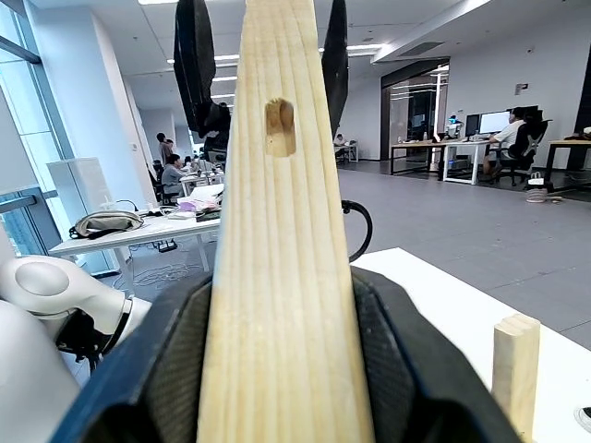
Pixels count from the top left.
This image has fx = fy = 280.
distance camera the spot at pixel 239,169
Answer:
Approx. 98 mm.
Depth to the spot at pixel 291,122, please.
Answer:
Approx. 106 mm.
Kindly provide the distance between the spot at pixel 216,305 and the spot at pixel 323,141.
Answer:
Approx. 67 mm.
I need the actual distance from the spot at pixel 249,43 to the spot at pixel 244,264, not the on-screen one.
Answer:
Approx. 100 mm.
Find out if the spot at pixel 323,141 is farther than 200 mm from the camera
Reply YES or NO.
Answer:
NO.
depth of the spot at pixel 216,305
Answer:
Approx. 79 mm.
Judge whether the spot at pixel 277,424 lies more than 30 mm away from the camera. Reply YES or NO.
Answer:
YES.
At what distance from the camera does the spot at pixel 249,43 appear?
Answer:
Approx. 121 mm.
